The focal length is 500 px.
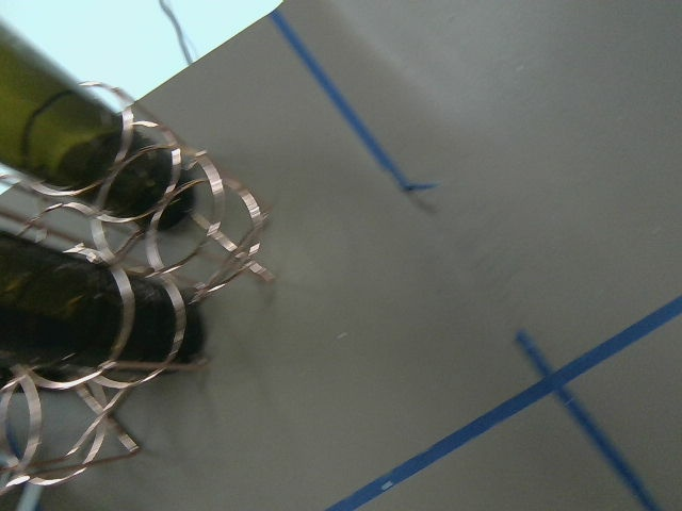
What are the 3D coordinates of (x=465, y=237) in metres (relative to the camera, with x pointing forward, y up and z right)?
(0.368, 0.015, 0.092)

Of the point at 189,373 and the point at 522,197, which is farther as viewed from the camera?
the point at 189,373

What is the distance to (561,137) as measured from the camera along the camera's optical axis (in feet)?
1.213

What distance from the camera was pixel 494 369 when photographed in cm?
34.3

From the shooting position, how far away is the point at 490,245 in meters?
0.363

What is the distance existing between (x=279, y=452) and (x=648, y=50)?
40.7cm

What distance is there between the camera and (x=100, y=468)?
1.282 ft

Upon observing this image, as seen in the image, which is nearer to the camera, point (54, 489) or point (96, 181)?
point (96, 181)

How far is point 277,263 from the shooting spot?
0.396 metres

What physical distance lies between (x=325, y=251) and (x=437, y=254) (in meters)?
0.087

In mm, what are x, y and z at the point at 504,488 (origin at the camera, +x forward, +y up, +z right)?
(325, -151, 107)

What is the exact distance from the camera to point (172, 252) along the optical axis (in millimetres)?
419

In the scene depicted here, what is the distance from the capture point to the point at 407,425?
0.347 m

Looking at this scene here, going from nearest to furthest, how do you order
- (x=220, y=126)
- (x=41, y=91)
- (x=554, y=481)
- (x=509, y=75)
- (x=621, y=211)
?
1. (x=41, y=91)
2. (x=554, y=481)
3. (x=621, y=211)
4. (x=509, y=75)
5. (x=220, y=126)

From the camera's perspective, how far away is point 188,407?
386 mm

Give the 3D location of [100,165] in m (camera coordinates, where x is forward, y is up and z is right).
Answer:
(0.332, 0.062, -0.161)

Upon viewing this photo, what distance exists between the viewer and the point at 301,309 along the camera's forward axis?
1.258 feet

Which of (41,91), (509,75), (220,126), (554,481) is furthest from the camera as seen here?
(220,126)

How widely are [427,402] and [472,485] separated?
0.060 metres

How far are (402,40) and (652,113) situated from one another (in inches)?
7.91

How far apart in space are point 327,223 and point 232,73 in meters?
0.172

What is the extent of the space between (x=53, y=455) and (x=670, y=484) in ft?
1.473

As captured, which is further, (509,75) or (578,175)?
(509,75)
